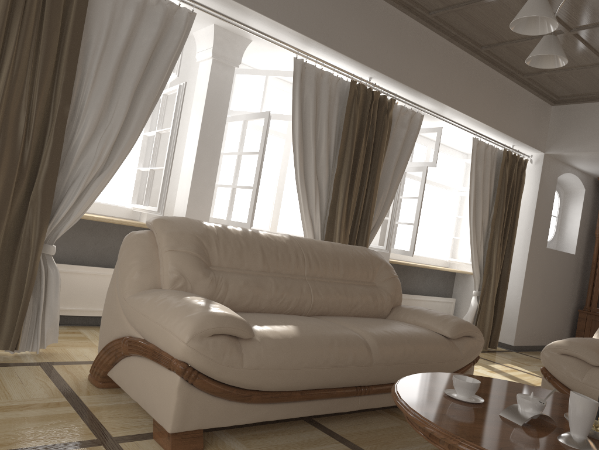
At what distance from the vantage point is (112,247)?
3855mm

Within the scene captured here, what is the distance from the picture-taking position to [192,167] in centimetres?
383

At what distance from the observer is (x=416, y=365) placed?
9.26 ft

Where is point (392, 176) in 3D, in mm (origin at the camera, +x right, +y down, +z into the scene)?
(829, -434, 4609)

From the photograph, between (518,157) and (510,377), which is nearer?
(510,377)

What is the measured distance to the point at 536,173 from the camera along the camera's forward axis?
237 inches

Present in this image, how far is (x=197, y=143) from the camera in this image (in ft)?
12.5

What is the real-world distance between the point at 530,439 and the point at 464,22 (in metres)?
3.69

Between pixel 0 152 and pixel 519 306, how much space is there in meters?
5.39

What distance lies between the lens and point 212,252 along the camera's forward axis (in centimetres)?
271

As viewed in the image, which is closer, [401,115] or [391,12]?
[391,12]

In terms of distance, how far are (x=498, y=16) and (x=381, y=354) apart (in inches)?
119

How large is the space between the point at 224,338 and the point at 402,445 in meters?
1.08

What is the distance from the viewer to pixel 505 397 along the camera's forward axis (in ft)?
6.98

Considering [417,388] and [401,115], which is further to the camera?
[401,115]

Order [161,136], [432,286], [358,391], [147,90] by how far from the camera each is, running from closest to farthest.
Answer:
[358,391], [147,90], [161,136], [432,286]

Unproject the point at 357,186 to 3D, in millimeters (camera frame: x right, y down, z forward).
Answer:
(480, -324, 4324)

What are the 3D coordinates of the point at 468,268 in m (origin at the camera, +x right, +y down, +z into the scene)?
(2.13, 0.54, 6.52)

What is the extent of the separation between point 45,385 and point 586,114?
5757 millimetres

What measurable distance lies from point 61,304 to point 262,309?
162 cm

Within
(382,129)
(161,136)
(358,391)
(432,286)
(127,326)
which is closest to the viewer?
(127,326)

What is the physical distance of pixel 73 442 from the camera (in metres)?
1.95

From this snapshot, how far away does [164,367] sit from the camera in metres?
2.09
